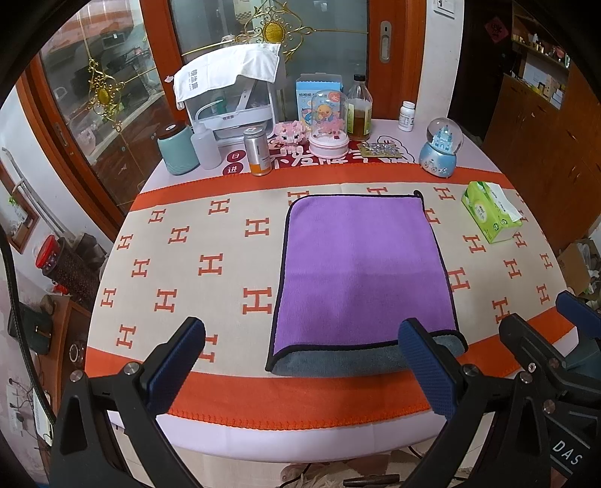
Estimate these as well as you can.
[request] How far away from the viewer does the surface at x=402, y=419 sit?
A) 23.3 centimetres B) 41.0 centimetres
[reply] A
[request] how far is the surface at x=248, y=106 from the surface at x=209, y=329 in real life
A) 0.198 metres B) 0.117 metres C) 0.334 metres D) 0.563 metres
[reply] D
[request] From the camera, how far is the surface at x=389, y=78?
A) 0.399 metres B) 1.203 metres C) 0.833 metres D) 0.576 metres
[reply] D
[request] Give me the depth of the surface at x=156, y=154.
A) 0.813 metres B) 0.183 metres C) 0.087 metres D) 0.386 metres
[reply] A
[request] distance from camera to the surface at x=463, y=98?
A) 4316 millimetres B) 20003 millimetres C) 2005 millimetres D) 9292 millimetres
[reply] C
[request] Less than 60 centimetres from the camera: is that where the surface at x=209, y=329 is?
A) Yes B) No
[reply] A
